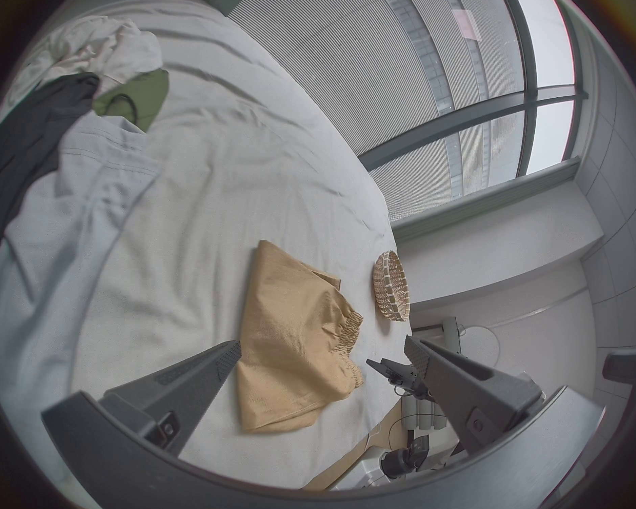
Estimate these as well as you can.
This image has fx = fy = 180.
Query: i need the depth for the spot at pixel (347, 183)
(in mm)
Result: 711
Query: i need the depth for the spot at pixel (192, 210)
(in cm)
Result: 19.5
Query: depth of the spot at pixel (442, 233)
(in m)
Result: 1.731
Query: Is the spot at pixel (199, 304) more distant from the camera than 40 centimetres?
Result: No
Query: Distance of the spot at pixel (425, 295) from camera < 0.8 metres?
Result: No
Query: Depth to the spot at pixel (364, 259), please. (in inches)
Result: 24.3
